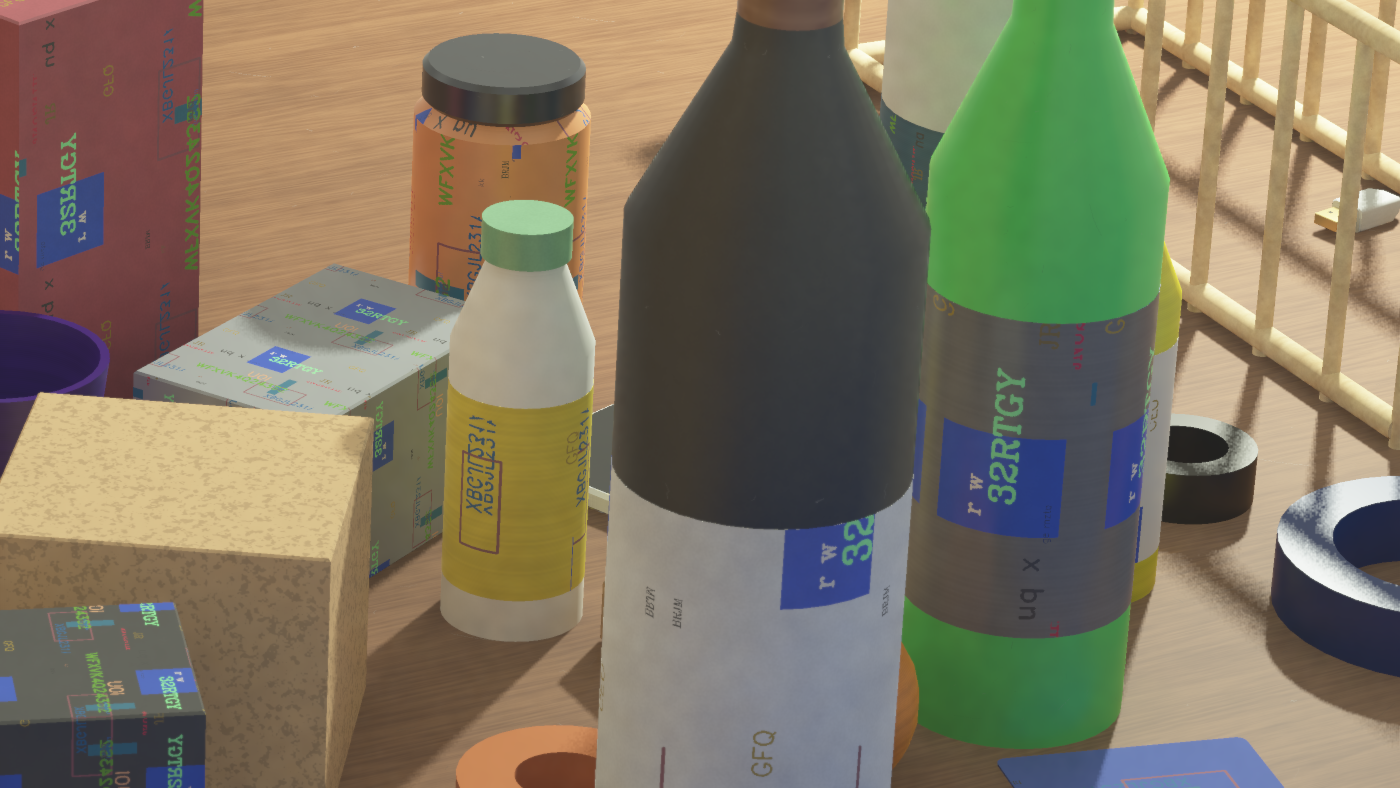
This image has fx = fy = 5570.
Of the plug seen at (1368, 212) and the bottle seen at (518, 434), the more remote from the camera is the plug.
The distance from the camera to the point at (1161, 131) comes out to 2.31m.
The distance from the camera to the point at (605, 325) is 2.10m.
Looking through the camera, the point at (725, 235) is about 1.55m away.
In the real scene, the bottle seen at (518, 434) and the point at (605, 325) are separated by 0.28m, point to point.
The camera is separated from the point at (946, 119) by 1.88m.
